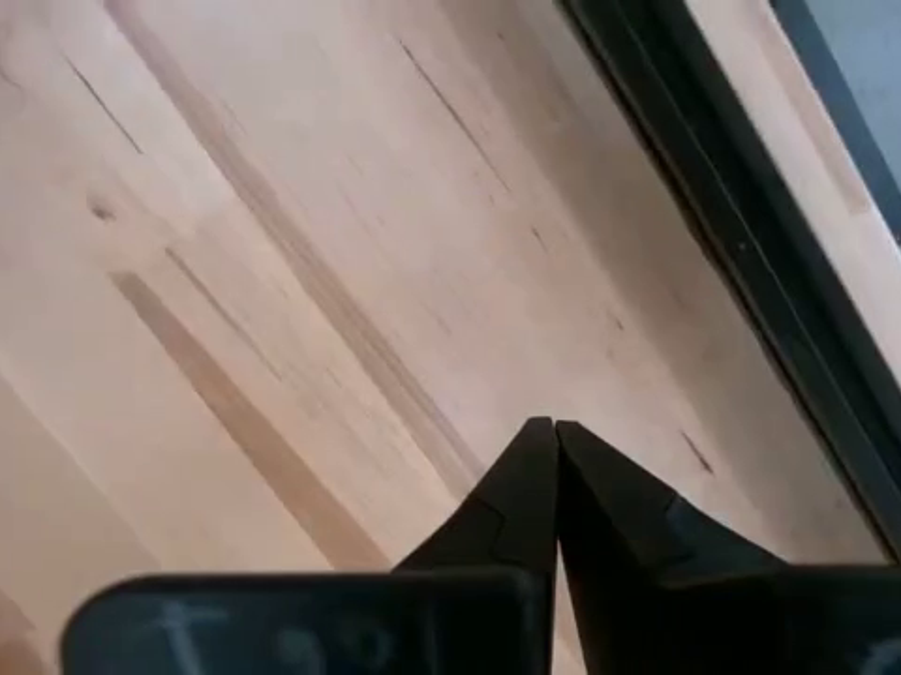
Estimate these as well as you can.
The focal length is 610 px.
**Question:** The black frame rail at (774, 282) on the left side of the tool?
1. Yes
2. No
**Answer:** 2

**Question:** Along the tool's pointing axis, how far past the tip is the black frame rail at (774, 282)?
1. 129 mm
2. 53 mm
3. 83 mm
**Answer:** 2

**Question:** Tool frame: the black frame rail at (774, 282)'s up/down offset from the tool axis?
**Answer:** 15 mm up.

